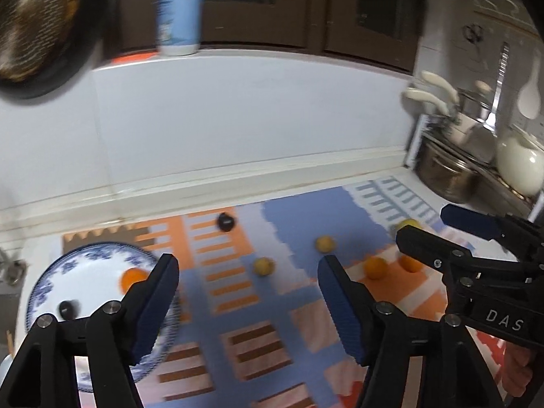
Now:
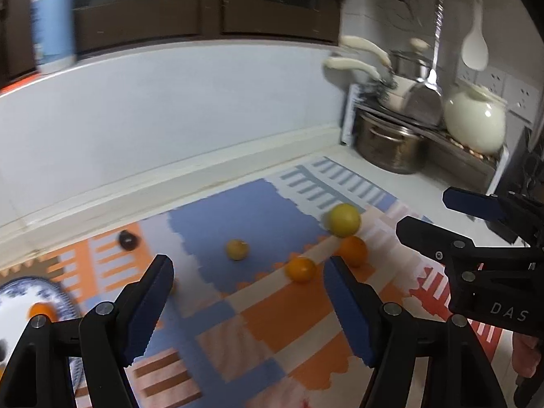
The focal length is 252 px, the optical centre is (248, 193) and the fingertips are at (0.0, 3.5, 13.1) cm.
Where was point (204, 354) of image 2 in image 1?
[296, 327]
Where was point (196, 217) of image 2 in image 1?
[286, 211]
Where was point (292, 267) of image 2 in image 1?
[368, 264]
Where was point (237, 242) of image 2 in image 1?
[327, 237]
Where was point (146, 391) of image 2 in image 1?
[240, 357]
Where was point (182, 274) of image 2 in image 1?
[276, 259]
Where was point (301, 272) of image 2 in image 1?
[375, 270]
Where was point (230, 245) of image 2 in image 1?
[320, 239]
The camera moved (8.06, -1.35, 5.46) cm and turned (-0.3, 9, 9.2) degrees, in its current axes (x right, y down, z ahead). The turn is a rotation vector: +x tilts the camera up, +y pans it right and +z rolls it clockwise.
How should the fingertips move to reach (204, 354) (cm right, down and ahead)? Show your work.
Match in image 1: (296, 327)
Lens distortion: too large to triangulate
Depth by eye ≈ 20.9 cm
Right of the camera ≈ -4.3 cm
Down from the camera ≈ 15.9 cm
Offset = (right, down, depth) - fingertips = (-4.3, 15.9, 20.9) - (0.0, 3.5, 13.1) = (-4.3, 12.4, 7.8) cm
Between the fingers? no
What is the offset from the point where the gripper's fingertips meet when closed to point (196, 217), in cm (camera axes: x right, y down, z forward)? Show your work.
Match in image 1: (286, 211)
Lens distortion: small
With the camera's turn undone = (286, 211) rotated by (0.3, -9, -9.2) degrees = (249, 206)
Parallax in x = 249 - 196 = 53 px
Pixels from centre = 249 - 248 = 1 px
Depth = (focal length * move right - pixels from centre * move ahead) / parallax = (252 * 8.06 - 1 * 5.46) / 53 = (2031.12 - 5.46) / 53 = 2025.66 / 53 = 38.2 cm
Right of the camera = (x - centre x) * depth / focal length = (196 - 248) * 38.2 / 252 = -7.9 cm
Down from the camera = (y - centre y) * depth / focal length = (217 - 193) * 38.2 / 252 = 3.6 cm
Offset = (right, down, depth) - fingertips = (-7.9, 3.6, 38.2) - (0.0, 3.5, 13.1) = (-7.9, 0.1, 25.1) cm
Between the fingers? no
